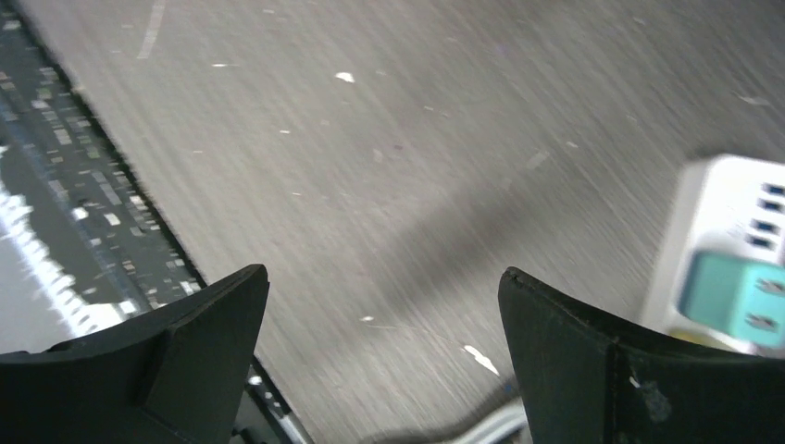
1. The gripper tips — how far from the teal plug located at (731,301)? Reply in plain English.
That's about 18.4 cm.
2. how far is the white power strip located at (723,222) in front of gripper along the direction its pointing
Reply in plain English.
6.9 cm along the approach axis.
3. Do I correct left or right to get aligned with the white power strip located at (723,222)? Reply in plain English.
My answer: right.
